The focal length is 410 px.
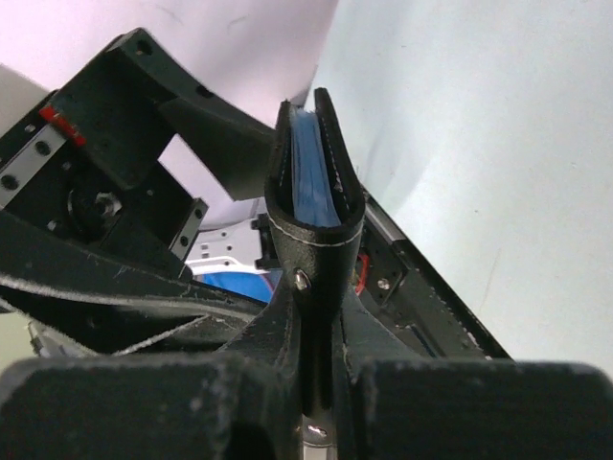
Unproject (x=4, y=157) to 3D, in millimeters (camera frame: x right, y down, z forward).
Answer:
(-117, -28, 163)

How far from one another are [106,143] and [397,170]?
38.2cm

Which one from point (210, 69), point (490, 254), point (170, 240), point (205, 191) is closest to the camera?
point (170, 240)

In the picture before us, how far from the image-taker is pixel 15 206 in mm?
163

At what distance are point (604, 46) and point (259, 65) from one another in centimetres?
51.3

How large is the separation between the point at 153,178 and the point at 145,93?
4.3cm

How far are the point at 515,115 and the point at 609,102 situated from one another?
7.7 centimetres

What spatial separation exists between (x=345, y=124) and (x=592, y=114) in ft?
1.106

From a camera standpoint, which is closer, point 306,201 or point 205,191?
point 306,201

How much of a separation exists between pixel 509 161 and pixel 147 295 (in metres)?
0.348

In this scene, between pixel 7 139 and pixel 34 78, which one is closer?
pixel 7 139

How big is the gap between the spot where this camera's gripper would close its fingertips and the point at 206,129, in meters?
0.105

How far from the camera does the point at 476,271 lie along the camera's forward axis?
16.26 inches

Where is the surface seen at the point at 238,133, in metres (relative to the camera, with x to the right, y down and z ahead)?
(-0.034, -0.047, 0.204)

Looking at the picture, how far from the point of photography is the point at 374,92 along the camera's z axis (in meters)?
0.538

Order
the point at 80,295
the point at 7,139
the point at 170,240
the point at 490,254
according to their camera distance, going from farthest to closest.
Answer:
the point at 490,254 > the point at 170,240 > the point at 7,139 > the point at 80,295

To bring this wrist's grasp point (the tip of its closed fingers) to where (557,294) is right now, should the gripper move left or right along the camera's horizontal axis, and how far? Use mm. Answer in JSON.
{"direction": "right", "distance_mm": 211}

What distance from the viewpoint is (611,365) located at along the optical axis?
12.18 inches

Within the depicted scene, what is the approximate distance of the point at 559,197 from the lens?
0.338 metres

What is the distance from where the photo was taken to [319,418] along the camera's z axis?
108 mm

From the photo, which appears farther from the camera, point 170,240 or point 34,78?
point 34,78

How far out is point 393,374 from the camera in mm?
34

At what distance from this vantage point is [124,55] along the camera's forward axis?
189 millimetres

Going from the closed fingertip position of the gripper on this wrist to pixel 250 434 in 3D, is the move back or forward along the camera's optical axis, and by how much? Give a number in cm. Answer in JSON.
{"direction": "back", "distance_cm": 11.4}

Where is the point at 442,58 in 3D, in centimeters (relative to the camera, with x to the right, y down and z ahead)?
(14.7, -18.5, 43.9)

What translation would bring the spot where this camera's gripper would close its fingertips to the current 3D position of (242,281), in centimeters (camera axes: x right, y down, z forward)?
(-8.2, 4.5, 36.0)

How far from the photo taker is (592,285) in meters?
0.319
